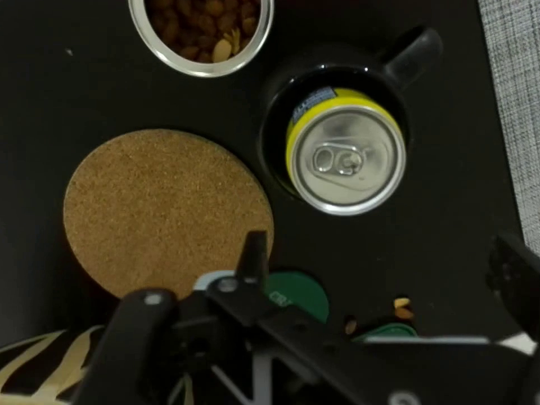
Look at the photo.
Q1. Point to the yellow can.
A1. (345, 161)

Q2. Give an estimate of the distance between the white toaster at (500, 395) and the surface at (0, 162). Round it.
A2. no white toaster in view

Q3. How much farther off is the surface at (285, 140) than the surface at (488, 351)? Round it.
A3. 14 cm

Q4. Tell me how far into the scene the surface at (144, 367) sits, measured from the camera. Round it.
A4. 9 cm

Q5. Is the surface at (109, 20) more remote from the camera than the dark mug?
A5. yes

